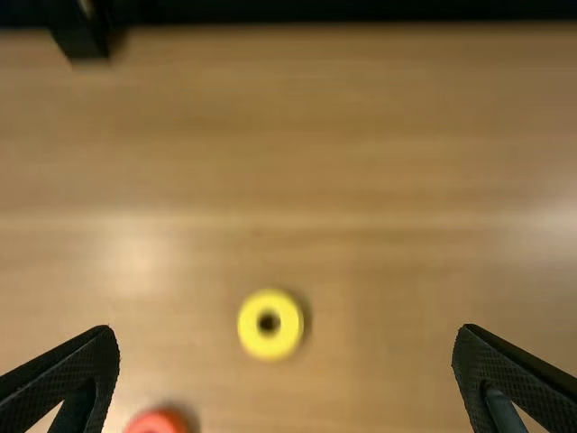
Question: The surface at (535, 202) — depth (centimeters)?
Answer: I'd say 30.0 centimeters.

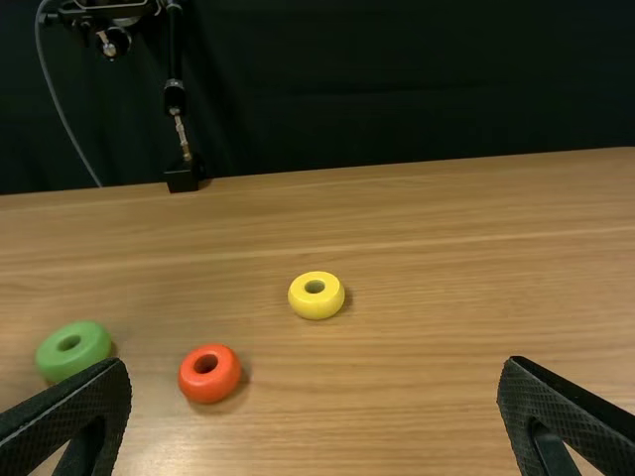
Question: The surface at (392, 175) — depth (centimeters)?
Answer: I'd say 56.9 centimeters.

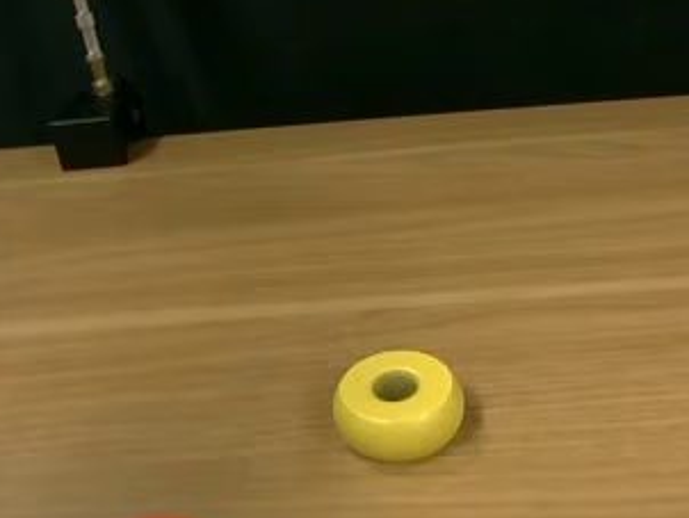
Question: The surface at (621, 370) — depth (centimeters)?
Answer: I'd say 35.4 centimeters.

